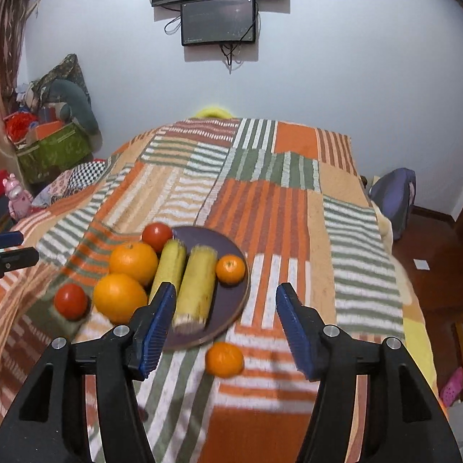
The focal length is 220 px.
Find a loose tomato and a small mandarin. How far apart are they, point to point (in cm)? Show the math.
Loose tomato: pixel (70, 301), depth: about 22.5 cm
Small mandarin: pixel (230, 268), depth: about 25.4 cm
Gap across the image: about 20.9 cm
Depth gap = 25.4 - 22.5 = 2.9 cm
Total distance = sqrt(gap across the image^2 + depth gap^2) = sqrt(20.9^2 + 2.9^2) = 21.1 cm
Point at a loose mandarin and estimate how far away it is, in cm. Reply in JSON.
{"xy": [224, 359], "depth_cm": 18.1}
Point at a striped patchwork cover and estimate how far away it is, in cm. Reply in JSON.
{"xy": [267, 204], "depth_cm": 39.6}
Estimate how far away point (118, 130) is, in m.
1.32
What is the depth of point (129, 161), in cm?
47.0
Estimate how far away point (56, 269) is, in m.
0.29
